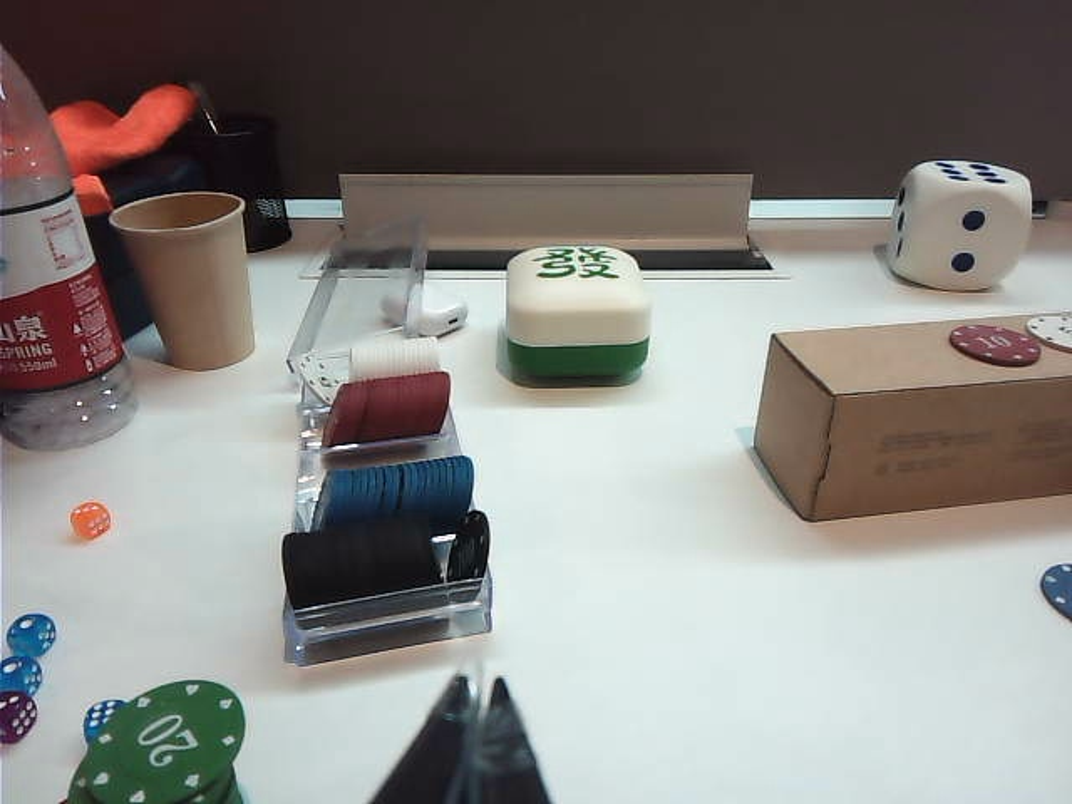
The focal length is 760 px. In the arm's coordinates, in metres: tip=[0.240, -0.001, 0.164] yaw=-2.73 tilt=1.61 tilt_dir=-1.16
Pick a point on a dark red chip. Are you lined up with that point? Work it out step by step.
Dark red chip: at (994, 344)
Spot straight below the gripper: below the image
Error right in the image ≈ 0.212 m
Error up in the image ≈ 0.263 m
Image right, in the arm's axes = (cos(yaw), sin(yaw)) = (cos(-2.73), sin(-2.73)) = (-0.916, -0.400)
Image up, in the arm's axes = (-sin(yaw), cos(yaw)) = (0.400, -0.916)
Move = error right × image right + error up × image up = 0.212 × (-0.916, -0.400) + 0.263 × (0.400, -0.916) = (-0.089, -0.326) m
Goal = tip + move = (0.240, -0.001) + (-0.089, -0.326) = (0.151, -0.327) m
Distance to move = √((-0.089)² + (-0.326)²) = 0.338 m
Lined up (within 0.02 m)? 0.338 ≥ 0.02, so no
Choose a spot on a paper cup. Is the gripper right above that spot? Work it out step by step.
Paper cup: at (186, 277)
Spot straight below the gripper: below the image
Error right in the image ≈ -0.205 m
Error up in the image ≈ 0.359 m
Image right, in the arm's axes = (cos(yaw), sin(yaw)) = (cos(-2.73), sin(-2.73)) = (-0.916, -0.400)
Image up, in the arm's axes = (-sin(yaw), cos(yaw)) = (0.400, -0.916)
Move = error right × image right + error up × image up = -0.205 × (-0.916, -0.400) + 0.359 × (0.400, -0.916) = (0.331, -0.247) m
Goal = tip + move = (0.240, -0.001) + (0.331, -0.247) = (0.571, -0.248) m
Distance to move = √(0.331² + (-0.247)²) = 0.413 m
Lined up (within 0.02 m)? 0.413 ≥ 0.02, so no
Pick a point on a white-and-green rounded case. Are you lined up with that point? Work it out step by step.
White-and-green rounded case: at (578, 309)
Spot straight below the gripper: below the image
Error right in the image ≈ 0.021 m
Error up in the image ≈ 0.342 m
Image right, in the arm's axes = (cos(yaw), sin(yaw)) = (cos(-2.73), sin(-2.73)) = (-0.916, -0.400)
Image up, in the arm's axes = (-sin(yaw), cos(yaw)) = (0.400, -0.916)
Move = error right × image right + error up × image up = 0.021 × (-0.916, -0.400) + 0.342 × (0.400, -0.916) = (0.118, -0.322) m
Goal = tip + move = (0.240, -0.001) + (0.118, -0.322) = (0.358, -0.323) m
Distance to move = √(0.118² + (-0.322)²) = 0.343 m
Lined up (within 0.02 m)? 0.343 ≥ 0.02, so no
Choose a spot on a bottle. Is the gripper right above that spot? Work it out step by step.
Bottle: at (51, 319)
Spot straight below the gripper: below the image
Error right in the image ≈ -0.236 m
Error up in the image ≈ 0.280 m
Image right, in the arm's axes = (cos(yaw), sin(yaw)) = (cos(-2.73), sin(-2.73)) = (-0.916, -0.400)
Image up, in the arm's axes = (-sin(yaw), cos(yaw)) = (0.400, -0.916)
Move = error right × image right + error up × image up = -0.236 × (-0.916, -0.400) + 0.280 × (0.400, -0.916) = (0.328, -0.162) m
Goal = tip + move = (0.240, -0.001) + (0.328, -0.162) = (0.568, -0.163) m
Distance to move = √(0.328² + (-0.162)²) = 0.366 m
Lined up (within 0.02 m)? 0.366 ≥ 0.02, so no
